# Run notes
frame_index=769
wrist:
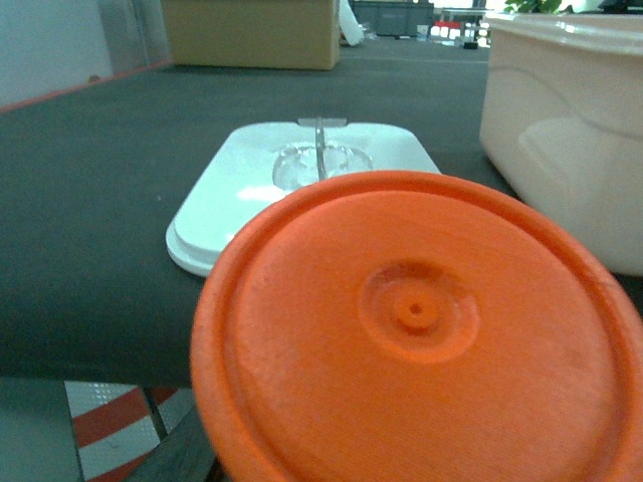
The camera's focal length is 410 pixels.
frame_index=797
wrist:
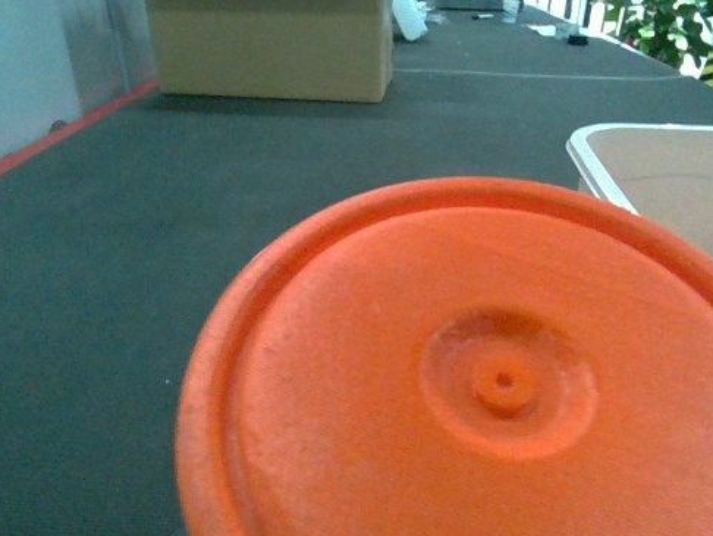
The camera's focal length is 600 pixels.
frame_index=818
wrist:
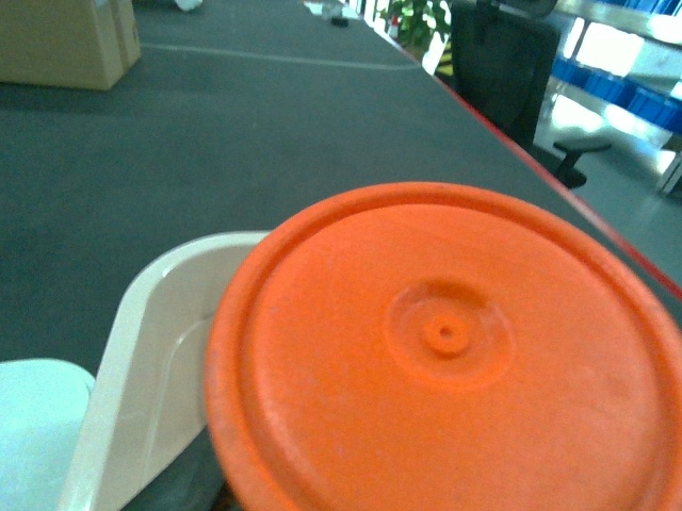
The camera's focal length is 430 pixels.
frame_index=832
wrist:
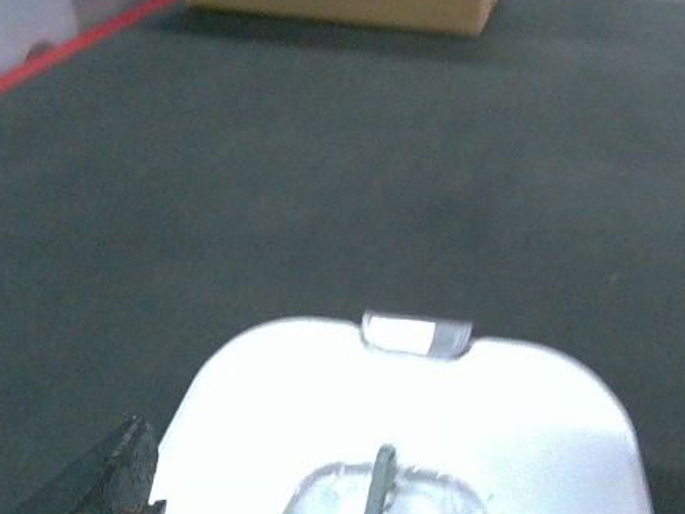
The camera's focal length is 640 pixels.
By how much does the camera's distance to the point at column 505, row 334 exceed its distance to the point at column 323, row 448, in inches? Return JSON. {"answer_in": 3}
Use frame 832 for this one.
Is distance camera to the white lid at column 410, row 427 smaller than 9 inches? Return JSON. {"answer": false}
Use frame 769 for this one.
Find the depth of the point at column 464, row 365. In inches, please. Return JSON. {"answer_in": 3}
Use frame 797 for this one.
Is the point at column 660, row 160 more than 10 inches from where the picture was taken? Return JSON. {"answer": true}
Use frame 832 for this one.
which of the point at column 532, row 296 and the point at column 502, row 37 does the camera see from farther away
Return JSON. {"answer": "point at column 502, row 37"}
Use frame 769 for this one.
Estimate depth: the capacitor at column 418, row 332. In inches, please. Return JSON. {"answer_in": 3}
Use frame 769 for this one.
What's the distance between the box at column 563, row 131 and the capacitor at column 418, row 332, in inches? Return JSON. {"answer_in": 10}
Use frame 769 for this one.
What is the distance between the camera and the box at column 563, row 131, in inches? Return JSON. {"answer_in": 10}
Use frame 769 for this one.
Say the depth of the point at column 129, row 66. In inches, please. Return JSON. {"answer_in": 43}
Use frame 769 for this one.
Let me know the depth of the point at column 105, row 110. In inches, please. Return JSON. {"answer_in": 27}
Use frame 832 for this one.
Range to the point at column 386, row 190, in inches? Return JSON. {"answer_in": 22}
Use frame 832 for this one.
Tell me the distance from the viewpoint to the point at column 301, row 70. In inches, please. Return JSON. {"answer_in": 32}
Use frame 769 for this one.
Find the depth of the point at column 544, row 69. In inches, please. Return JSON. {"answer_in": 11}
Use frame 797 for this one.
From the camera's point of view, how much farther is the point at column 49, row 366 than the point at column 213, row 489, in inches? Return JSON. {"answer_in": 16}
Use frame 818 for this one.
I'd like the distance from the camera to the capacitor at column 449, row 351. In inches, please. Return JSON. {"answer_in": 3}
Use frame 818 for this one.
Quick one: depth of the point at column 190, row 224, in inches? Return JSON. {"answer_in": 20}
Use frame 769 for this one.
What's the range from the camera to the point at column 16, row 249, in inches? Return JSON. {"answer_in": 12}
